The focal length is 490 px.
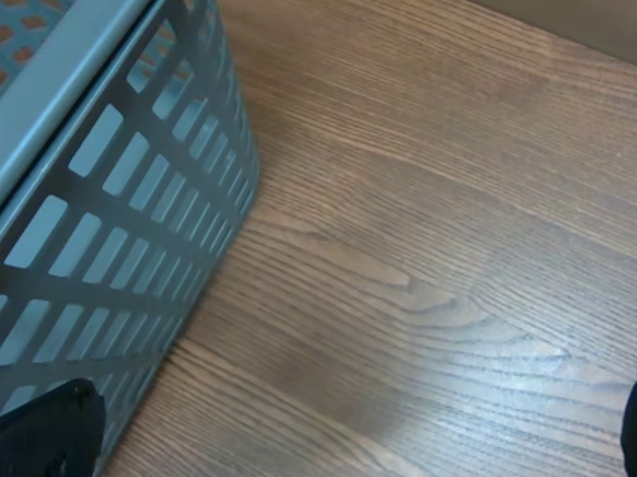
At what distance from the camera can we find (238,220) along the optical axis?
1.263 ft

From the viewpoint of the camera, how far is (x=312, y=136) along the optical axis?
1.390 ft

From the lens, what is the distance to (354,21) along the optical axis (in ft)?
1.466

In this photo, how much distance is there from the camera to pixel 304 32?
0.450 metres

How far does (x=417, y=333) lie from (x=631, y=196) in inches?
8.18

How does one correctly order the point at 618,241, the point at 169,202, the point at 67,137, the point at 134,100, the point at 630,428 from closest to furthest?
the point at 630,428
the point at 67,137
the point at 134,100
the point at 169,202
the point at 618,241

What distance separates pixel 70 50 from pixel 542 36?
1.348ft

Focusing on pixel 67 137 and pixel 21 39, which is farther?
pixel 21 39

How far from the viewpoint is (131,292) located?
254mm

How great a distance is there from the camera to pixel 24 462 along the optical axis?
74 mm

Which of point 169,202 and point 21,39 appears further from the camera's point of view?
point 21,39

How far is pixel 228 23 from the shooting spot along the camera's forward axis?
46.2 cm

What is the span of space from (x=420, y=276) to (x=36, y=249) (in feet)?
0.899

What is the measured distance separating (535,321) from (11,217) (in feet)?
1.127

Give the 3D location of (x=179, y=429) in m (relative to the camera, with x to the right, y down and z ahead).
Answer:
(-0.103, 0.144, 0.376)

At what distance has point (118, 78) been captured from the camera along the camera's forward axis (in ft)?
0.507

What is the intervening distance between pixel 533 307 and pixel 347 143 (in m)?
0.202

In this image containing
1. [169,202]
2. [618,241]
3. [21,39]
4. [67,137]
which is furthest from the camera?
[21,39]

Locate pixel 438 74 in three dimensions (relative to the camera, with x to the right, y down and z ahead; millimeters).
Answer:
(107, -145, 423)

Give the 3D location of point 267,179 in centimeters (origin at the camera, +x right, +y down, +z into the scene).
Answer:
(-4.2, -5.0, 41.8)

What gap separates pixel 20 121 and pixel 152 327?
0.197 meters

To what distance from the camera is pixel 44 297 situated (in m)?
0.182

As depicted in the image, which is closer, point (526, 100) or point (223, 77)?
point (223, 77)
